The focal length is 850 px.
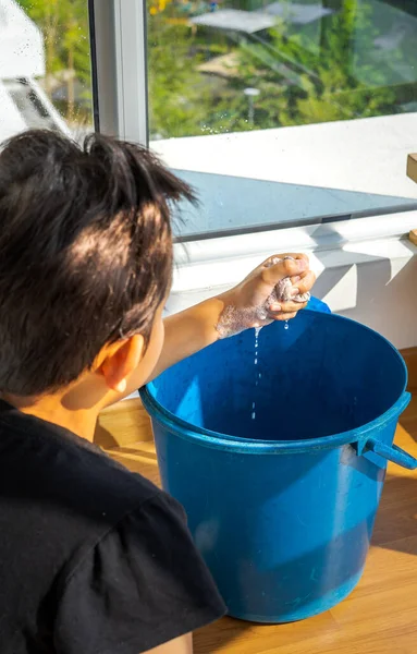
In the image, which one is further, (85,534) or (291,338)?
(291,338)

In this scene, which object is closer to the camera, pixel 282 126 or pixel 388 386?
pixel 388 386

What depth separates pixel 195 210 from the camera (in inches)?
58.7

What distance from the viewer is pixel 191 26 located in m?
1.36

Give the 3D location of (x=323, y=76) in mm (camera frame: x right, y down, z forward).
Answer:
(204, -442, 1499)

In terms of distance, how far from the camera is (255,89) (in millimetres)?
1463

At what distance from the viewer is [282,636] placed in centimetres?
116

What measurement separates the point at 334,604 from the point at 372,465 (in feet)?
0.84

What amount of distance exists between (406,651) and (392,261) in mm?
673

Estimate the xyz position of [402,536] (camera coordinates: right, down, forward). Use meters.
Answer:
(0.30, 0.33, 1.33)

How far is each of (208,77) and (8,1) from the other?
1.17 ft

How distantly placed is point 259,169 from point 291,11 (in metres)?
0.27

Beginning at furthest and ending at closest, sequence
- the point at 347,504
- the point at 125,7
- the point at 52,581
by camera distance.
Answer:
the point at 125,7 → the point at 347,504 → the point at 52,581

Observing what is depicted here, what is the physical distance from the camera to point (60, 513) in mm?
606

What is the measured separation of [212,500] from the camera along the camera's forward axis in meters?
1.04

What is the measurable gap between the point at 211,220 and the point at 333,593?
2.21ft

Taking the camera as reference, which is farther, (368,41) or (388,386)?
(368,41)

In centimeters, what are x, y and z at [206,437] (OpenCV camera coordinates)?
(0, 13, 97)

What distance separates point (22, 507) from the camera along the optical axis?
1.99 feet

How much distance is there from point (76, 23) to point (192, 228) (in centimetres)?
39

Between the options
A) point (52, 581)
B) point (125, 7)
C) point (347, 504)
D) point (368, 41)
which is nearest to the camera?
point (52, 581)

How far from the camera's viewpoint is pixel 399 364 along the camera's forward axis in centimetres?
112

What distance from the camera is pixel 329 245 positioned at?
1526 millimetres
